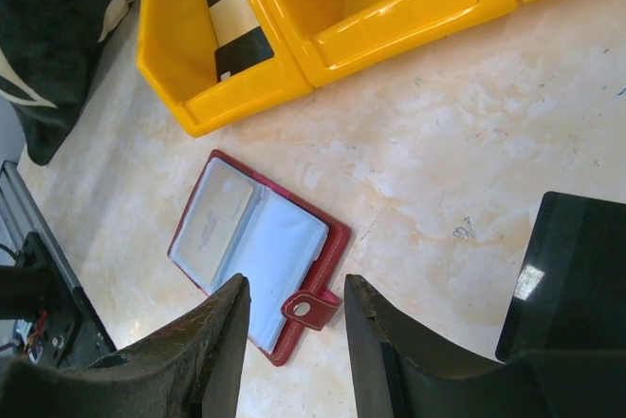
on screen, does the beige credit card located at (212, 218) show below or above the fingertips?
Above.
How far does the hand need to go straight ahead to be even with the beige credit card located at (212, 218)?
Around 13.3 centimetres.
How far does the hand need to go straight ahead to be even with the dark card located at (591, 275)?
Around 1.8 centimetres.
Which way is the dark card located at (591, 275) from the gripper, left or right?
Right.
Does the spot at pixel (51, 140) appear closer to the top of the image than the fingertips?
Yes.
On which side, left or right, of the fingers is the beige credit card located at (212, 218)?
Left.
